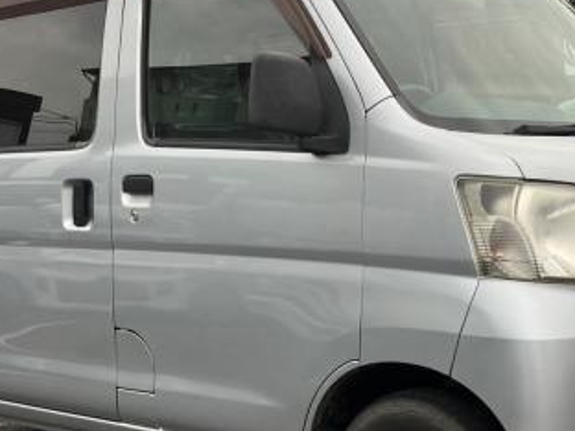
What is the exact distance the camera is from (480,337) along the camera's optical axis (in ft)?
9.06

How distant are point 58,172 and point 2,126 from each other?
0.55 m

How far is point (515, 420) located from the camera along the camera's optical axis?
271cm

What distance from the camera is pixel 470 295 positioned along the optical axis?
2804 mm

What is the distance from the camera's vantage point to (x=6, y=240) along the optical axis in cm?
418

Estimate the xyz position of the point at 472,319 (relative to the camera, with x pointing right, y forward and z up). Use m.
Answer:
(0.47, 2.79, -0.26)

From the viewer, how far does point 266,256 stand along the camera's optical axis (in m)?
3.30

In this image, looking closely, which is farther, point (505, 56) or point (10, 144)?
point (10, 144)

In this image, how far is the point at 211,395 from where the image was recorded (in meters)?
3.46

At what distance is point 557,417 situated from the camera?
8.79 feet

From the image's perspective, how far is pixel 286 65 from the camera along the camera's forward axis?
306cm

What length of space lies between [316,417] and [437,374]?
1.40ft

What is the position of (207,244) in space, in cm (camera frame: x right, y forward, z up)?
(-25, 345, -9)

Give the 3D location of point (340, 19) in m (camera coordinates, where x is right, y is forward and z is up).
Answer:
(0.15, 3.20, 0.56)

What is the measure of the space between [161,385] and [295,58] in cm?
120

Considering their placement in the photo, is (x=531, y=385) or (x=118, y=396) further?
(x=118, y=396)

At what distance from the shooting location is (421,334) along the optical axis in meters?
2.89

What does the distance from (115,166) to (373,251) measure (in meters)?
1.10

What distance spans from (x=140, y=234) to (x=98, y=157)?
0.34 meters

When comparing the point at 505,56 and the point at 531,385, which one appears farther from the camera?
the point at 505,56

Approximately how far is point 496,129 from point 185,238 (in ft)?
3.46

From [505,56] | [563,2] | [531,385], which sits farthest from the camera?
[563,2]

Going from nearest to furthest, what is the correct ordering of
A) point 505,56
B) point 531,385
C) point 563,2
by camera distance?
point 531,385 → point 505,56 → point 563,2
